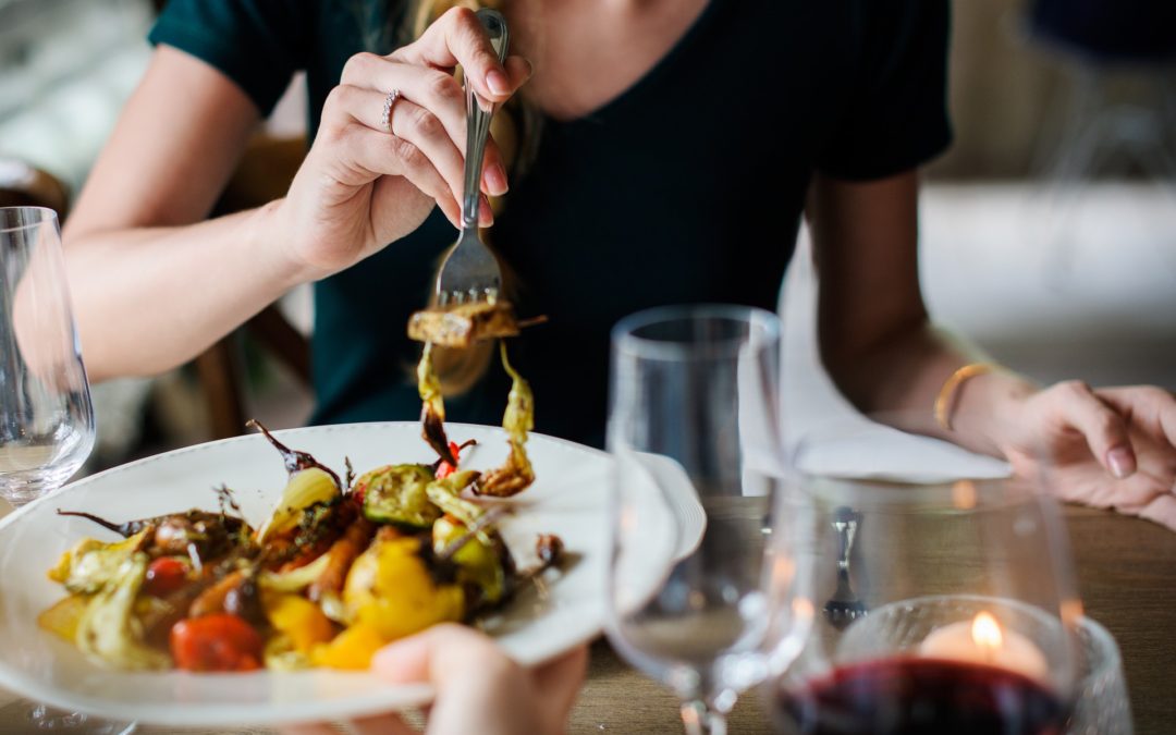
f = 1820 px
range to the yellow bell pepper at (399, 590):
72.8 cm
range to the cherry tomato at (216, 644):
71.9 cm
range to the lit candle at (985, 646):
67.9 cm
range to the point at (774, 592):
64.8 cm
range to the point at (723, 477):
64.5 cm
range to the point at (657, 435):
63.7 cm
